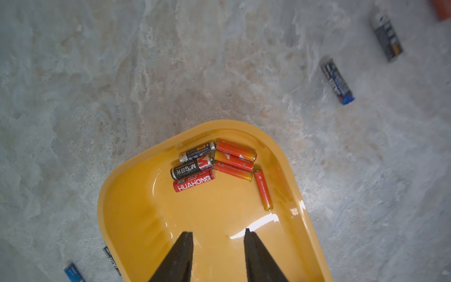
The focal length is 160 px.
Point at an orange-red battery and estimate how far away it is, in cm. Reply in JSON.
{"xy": [227, 147], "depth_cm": 16.6}
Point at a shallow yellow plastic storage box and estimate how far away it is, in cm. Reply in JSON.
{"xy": [144, 213], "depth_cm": 17.3}
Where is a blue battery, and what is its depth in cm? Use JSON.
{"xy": [71, 270], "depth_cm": 22.1}
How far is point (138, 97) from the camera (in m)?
0.178
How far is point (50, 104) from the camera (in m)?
0.192
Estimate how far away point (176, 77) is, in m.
0.169
